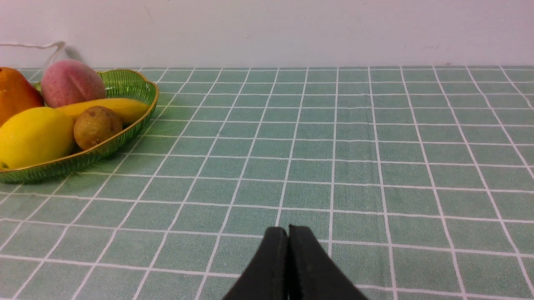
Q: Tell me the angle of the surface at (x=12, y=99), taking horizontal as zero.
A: 72°
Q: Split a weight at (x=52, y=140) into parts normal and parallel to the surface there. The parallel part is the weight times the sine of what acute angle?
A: 73°
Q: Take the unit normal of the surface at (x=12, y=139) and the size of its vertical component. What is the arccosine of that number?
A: 32°
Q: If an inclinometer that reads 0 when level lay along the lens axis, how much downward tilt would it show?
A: 35°
